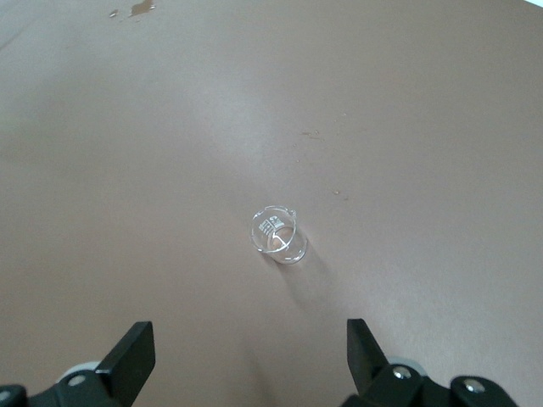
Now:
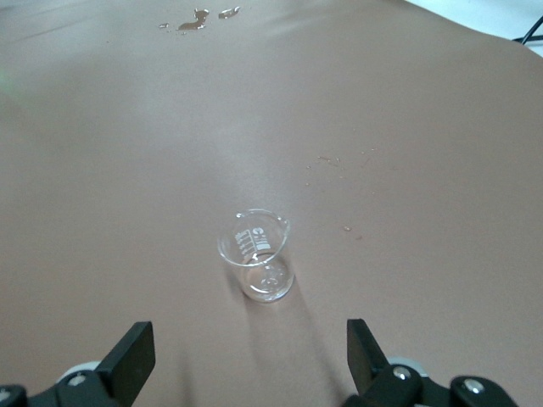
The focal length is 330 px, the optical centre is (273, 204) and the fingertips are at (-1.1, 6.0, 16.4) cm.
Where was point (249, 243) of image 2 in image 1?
[269, 226]
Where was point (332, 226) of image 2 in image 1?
[325, 195]
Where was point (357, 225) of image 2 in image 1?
[344, 188]
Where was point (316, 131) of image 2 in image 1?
[293, 107]
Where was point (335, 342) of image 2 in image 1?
[347, 278]
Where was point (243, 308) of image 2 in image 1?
[278, 271]
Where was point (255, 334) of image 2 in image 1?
[291, 286]
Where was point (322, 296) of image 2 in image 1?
[331, 249]
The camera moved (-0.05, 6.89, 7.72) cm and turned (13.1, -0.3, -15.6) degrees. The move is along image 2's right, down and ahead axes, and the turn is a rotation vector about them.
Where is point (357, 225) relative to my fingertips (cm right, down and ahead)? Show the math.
Match in image 1: (344, 188)
Lens distortion: small
Without the rotation = (344, 188) rotated by (-13.1, 0.3, 15.6) degrees = (339, 284)
Disparity in y = 284 - 225 = 59 px
Pixels from centre = 284 - 204 = 80 px
Depth = (focal length · move down - pixels from centre · move ahead) / disparity = (330 · 6.89 - 80 · 7.72) / 59 = (2273.7 - 617.6) / 59 = 1656.1 / 59 = 28.1 cm
Right of the camera = (x - centre x) · depth / focal length = (357 - 273) · 28.1 / 330 = 7.2 cm
Down from the camera = (y - centre y) · depth / focal length = (225 - 204) · 28.1 / 330 = 1.8 cm
Offset = (right, down, depth) - fingertips = (7.2, 1.8, 28.1) - (-1.1, 6.0, 16.4) = (8.3, -4.2, 11.7) cm
Would closing now pinch that exact spot? no
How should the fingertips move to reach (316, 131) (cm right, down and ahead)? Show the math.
Match in image 1: (293, 107)
Lens distortion: small
Without the rotation = (293, 107) rotated by (-13.1, 0.3, 15.6) degrees = (308, 193)
Disparity in y = 193 - 131 = 62 px
Pixels from centre = 193 - 204 = -11 px
Depth = (focal length · move down - pixels from centre · move ahead) / disparity = (330 · 6.89 - (-11) · 7.72) / 62 = (2273.7 - (-84.92)) / 62 = 2358.62 / 62 = 38.0 cm
Right of the camera = (x - centre x) · depth / focal length = (316 - 273) · 38.0 / 330 = 5.0 cm
Down from the camera = (y - centre y) · depth / focal length = (131 - 204) · 38.0 / 330 = -8.4 cm
Offset = (right, down, depth) - fingertips = (5.0, -8.4, 38.0) - (-1.1, 6.0, 16.4) = (6.1, -14.4, 21.6) cm
Would closing now pinch that exact spot? no
